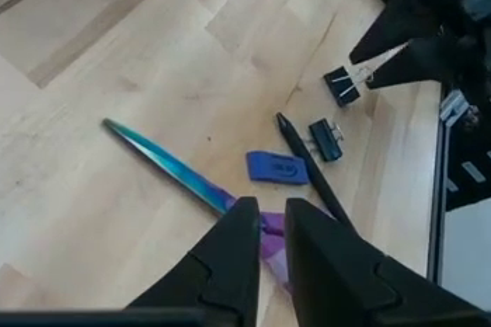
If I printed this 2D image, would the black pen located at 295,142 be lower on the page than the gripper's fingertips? no
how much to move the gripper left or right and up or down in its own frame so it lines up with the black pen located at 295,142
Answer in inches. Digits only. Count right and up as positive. [+1.4, -2.6]
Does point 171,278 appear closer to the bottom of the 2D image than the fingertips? yes
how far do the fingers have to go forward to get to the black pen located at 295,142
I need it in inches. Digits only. 8.9
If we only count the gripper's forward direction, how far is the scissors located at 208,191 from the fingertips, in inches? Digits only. 6.0
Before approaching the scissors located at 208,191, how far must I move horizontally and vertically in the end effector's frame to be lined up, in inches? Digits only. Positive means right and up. [-1.0, -2.8]
